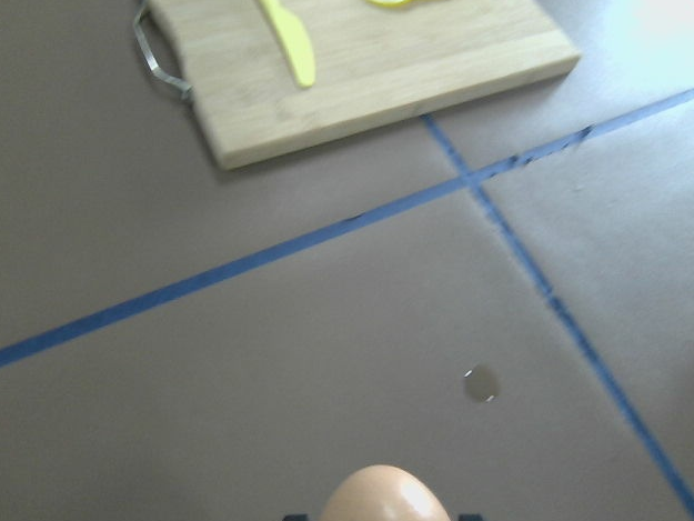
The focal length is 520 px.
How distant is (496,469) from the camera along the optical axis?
0.992 ft

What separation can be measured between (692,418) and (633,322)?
7.0 centimetres

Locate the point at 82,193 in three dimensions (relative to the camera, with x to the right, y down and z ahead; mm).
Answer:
(-171, -43, 334)

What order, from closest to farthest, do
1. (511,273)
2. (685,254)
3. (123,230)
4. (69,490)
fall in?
(69,490)
(123,230)
(511,273)
(685,254)

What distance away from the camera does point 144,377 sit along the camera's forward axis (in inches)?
11.45

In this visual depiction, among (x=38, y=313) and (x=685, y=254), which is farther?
(x=685, y=254)

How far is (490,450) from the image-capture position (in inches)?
12.07

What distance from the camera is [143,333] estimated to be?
301 millimetres

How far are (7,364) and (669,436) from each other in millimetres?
402

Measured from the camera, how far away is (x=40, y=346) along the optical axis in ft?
0.953

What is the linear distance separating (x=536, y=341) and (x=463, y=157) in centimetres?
14.8

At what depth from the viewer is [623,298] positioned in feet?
1.202

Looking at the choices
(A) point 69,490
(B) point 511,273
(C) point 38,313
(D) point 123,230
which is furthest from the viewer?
(B) point 511,273

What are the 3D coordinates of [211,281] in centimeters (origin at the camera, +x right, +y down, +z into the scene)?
(-8.4, 1.3, 32.1)

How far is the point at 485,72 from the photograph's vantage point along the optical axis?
414mm

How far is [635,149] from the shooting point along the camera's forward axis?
0.429m

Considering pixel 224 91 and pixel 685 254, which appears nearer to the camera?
pixel 224 91

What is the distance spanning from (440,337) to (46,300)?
0.240 meters

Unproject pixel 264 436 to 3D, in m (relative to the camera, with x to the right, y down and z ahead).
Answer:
(-0.046, 0.098, 0.287)

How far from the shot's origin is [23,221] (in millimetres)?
321

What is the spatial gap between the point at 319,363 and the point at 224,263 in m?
0.087

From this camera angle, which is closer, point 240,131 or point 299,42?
point 240,131

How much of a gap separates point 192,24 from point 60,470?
1.013 ft
